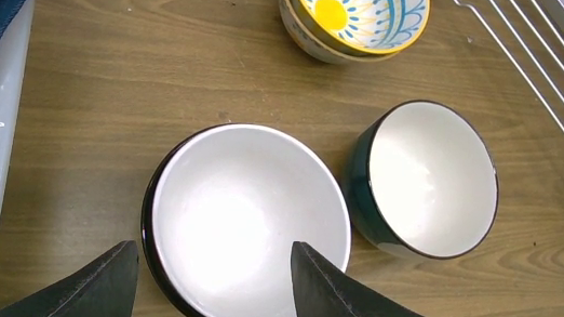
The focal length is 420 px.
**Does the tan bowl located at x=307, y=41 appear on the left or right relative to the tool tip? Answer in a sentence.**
Compared with the jaws, the tan bowl located at x=307, y=41 is off to the right.

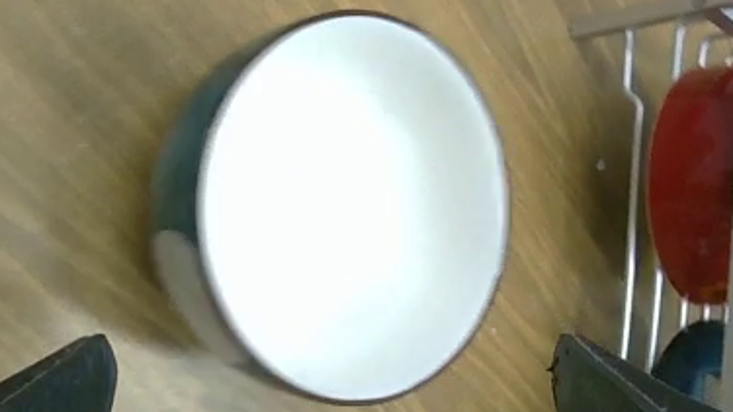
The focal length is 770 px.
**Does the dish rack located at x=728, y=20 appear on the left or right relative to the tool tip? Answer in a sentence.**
Compared with the jaws, the dish rack located at x=728, y=20 is off to the right.

